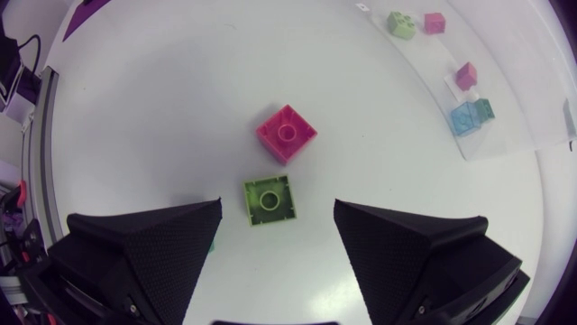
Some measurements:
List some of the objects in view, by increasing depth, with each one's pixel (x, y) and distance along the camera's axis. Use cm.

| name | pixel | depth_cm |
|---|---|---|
| green toy block | [269, 199] | 13.8 |
| pink toy block | [285, 134] | 15.2 |
| green toy block | [400, 25] | 19.0 |

